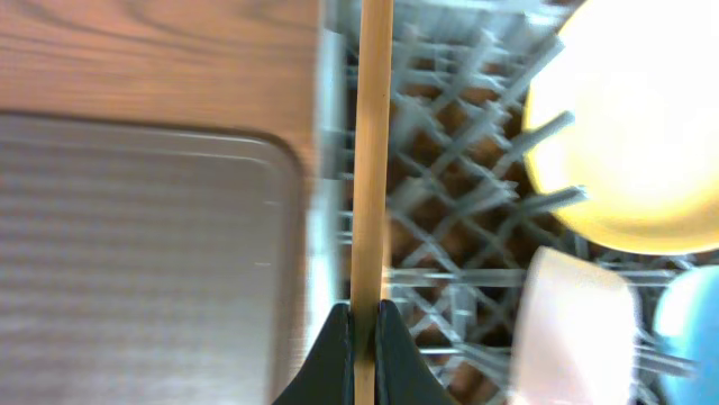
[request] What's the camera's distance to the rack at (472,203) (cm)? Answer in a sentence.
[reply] The rack at (472,203) has a depth from the camera of 26.4 centimetres.
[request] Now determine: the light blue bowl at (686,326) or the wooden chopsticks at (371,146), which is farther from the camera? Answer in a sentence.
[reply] From the camera's viewpoint, the farther of the light blue bowl at (686,326) and the wooden chopsticks at (371,146) is the light blue bowl.
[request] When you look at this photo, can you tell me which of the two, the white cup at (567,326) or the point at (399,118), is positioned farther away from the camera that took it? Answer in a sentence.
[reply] Between the white cup at (567,326) and the point at (399,118), the object deeper in the scene is the point at (399,118).
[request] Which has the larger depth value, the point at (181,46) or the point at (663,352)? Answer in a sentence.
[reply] From the camera's viewpoint, the farther of the point at (181,46) and the point at (663,352) is the point at (181,46).
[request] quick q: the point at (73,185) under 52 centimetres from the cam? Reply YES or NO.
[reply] YES
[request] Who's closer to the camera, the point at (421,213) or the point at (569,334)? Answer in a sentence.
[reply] Looking at the point at (421,213) and the point at (569,334), the camera sits closer to the point at (569,334).
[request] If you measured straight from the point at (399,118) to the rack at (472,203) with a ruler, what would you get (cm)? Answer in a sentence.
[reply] A string stretched from the point at (399,118) to the rack at (472,203) would measure 9.2 centimetres.
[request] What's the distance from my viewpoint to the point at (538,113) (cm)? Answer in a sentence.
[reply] The distance between the lens and the point at (538,113) is 28.7 centimetres.
